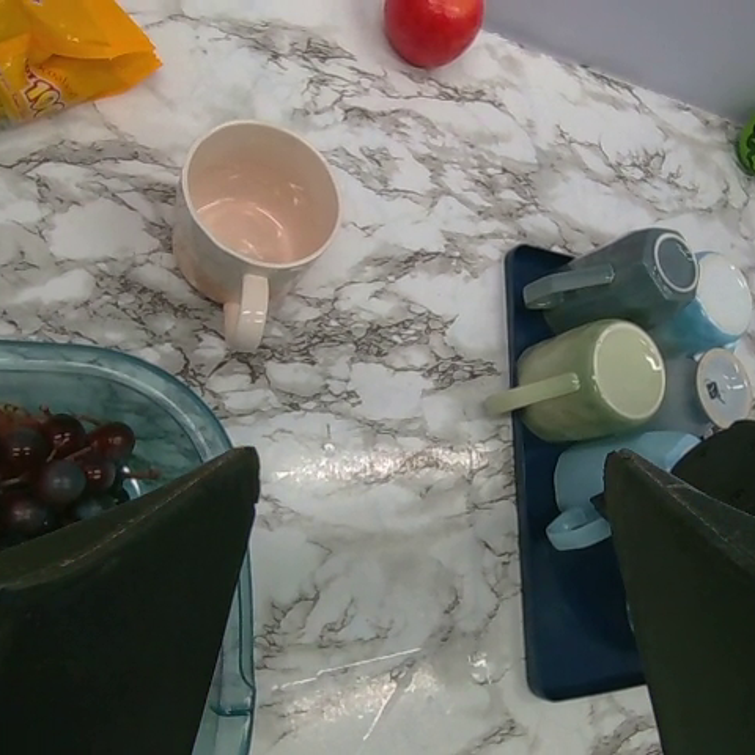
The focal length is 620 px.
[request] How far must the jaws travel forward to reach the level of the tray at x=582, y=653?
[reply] about 7 centimetres
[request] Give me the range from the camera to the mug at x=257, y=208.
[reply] about 42 centimetres
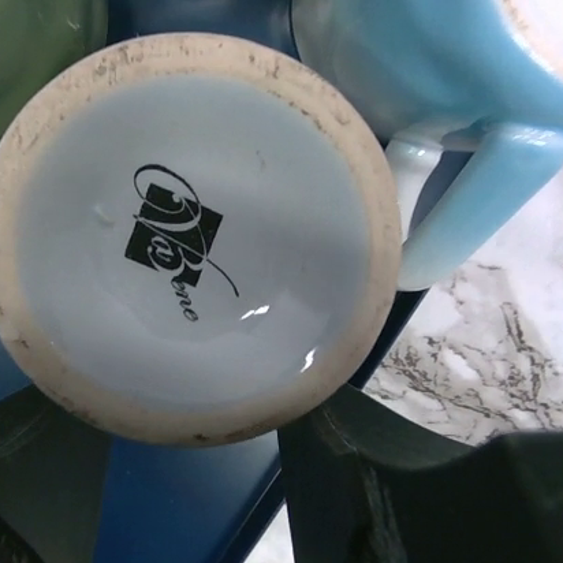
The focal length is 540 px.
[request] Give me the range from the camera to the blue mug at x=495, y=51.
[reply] about 9 centimetres
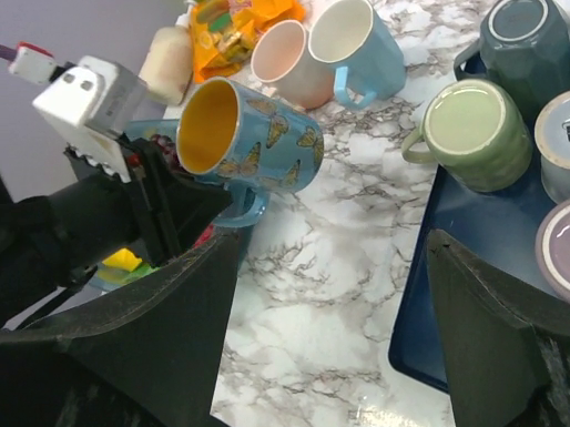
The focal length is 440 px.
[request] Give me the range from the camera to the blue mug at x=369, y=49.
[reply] about 45 centimetres
